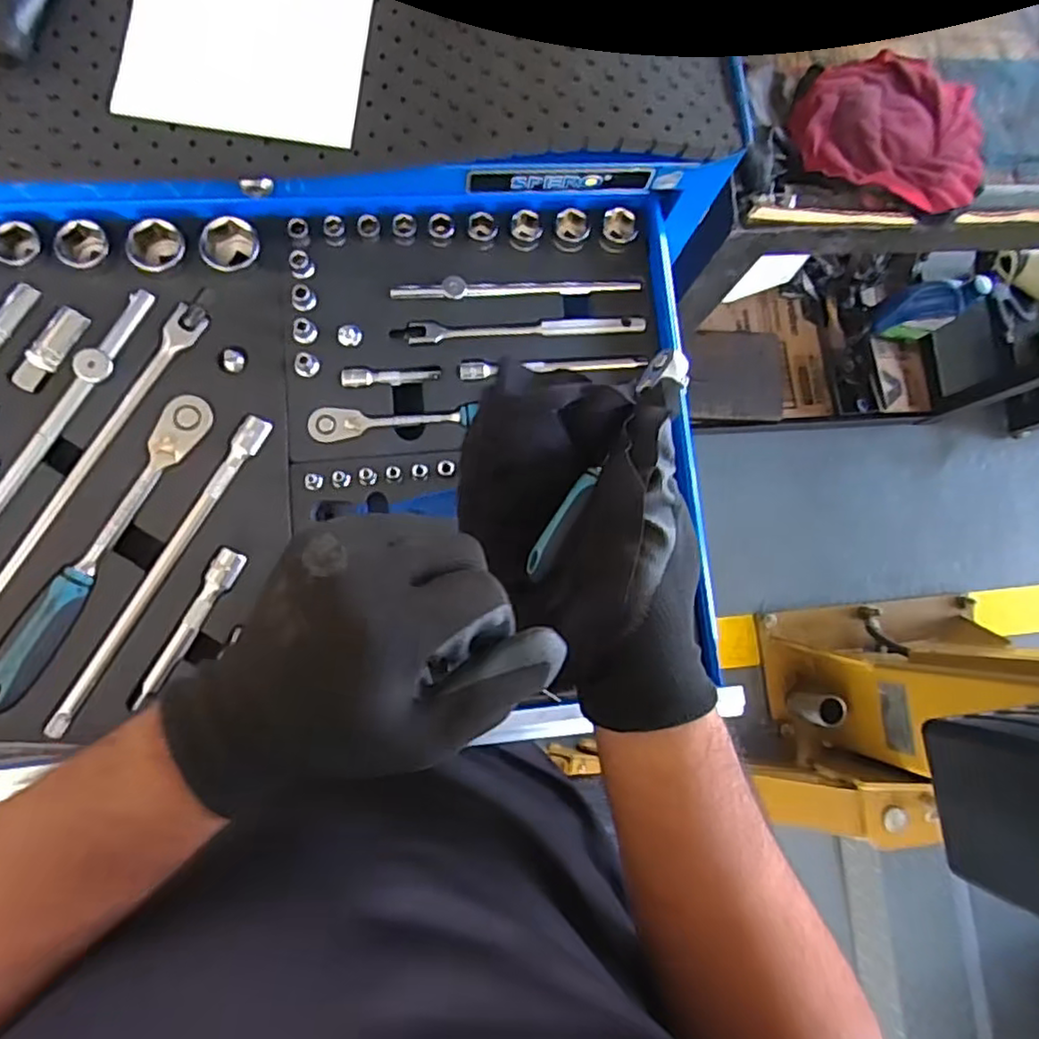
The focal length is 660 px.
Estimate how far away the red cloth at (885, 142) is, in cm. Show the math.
Edge pixels: (786, 132), (983, 132)
Actual size ≈ 18.6 cm
Size in the image = 983 − 786 = 197 px
Distance from the camera = focal length × actual size / size in the image = 660 × 18.6 / 197 = 62.3 cm
